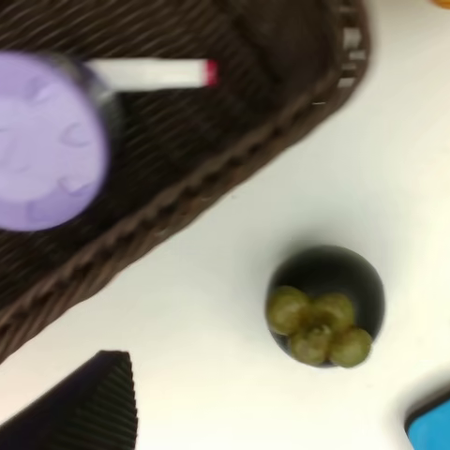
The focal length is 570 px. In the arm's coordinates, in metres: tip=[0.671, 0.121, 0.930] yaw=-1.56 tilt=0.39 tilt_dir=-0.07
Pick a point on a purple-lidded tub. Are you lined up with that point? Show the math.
Purple-lidded tub: at (51, 140)
Where the gripper would land: (292, 288)
Gap right in the image: about -0.098 m
Gap up in the image: about 0.065 m
Image right, in the arm's axes = (cos(yaw), sin(yaw)) = (cos(-1.56), sin(-1.56)) = (0.011, -1.000)
Image up, in the arm's axes = (-sin(yaw), cos(yaw)) = (1.000, 0.011)
Move = gap right * image right + gap up * image up = -0.098 * (0.011, -1.000) + 0.065 * (1.000, 0.011) = (0.064, 0.099) m
Goal = tip + move = (0.671, 0.121) + (0.064, 0.099) = (0.735, 0.220) m
Length of the move = sqrt(0.064^2 + 0.099^2) = 0.118 m
Lined up (within 0.02 m)? 0.118 >= 0.02, so no
